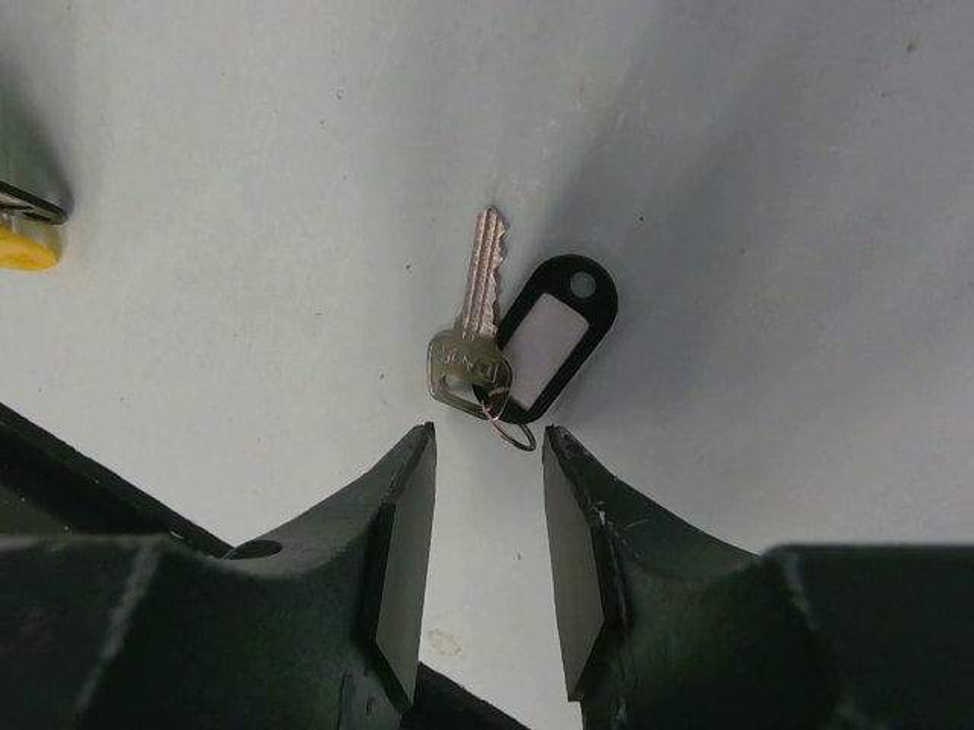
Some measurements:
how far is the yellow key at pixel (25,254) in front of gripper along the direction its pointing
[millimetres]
About 64 millimetres.
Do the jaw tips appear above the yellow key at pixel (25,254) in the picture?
No.
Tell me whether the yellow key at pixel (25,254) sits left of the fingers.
yes
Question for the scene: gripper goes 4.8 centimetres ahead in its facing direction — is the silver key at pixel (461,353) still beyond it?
no
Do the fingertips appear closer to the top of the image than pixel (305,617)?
Yes.
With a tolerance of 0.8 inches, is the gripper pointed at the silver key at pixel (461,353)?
yes
